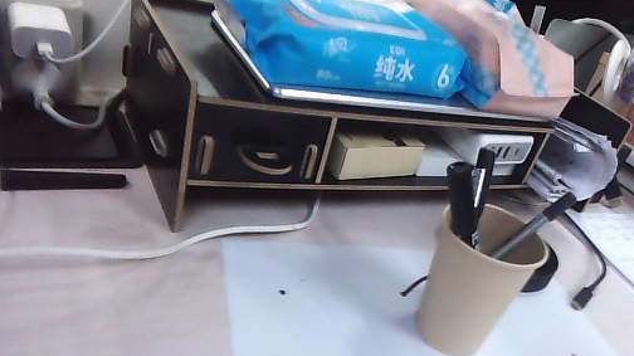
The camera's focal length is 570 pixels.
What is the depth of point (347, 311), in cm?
41.6
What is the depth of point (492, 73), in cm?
49.7
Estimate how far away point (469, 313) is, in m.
0.39
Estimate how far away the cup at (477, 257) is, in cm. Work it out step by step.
Real size ≈ 10.8 cm
Edges: (420, 332), (512, 214)
Size in pixels = √((512 − 420)² + (332 − 214)²) = 150 px
Distance = focal length × real size ÷ size in pixels = 570 × 10.8 ÷ 150 = 41.0 cm
